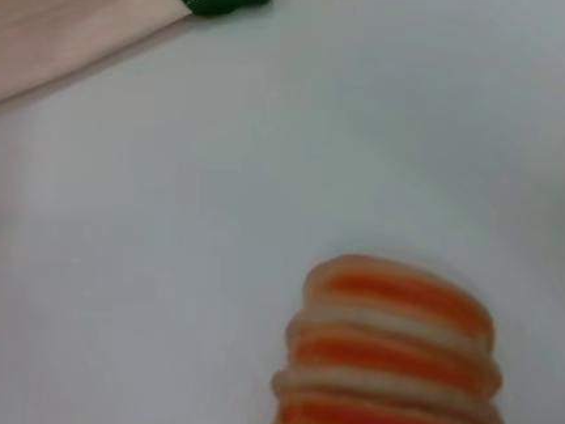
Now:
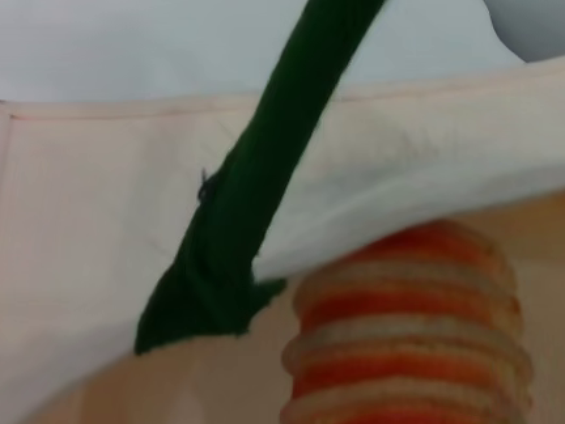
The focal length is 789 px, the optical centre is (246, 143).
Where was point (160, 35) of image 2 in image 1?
out of view
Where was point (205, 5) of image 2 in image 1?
out of view
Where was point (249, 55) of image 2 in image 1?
out of view
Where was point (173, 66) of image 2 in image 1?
out of view
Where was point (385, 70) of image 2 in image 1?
out of view
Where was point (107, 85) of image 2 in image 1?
out of view
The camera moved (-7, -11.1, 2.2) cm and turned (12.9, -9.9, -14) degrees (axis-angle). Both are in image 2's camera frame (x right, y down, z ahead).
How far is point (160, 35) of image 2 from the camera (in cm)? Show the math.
Match in image 1: out of view, so can't triangulate
Estimated depth: about 46.2 cm
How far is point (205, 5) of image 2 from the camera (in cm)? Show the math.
Match in image 1: out of view, so can't triangulate
Estimated depth: about 49.2 cm
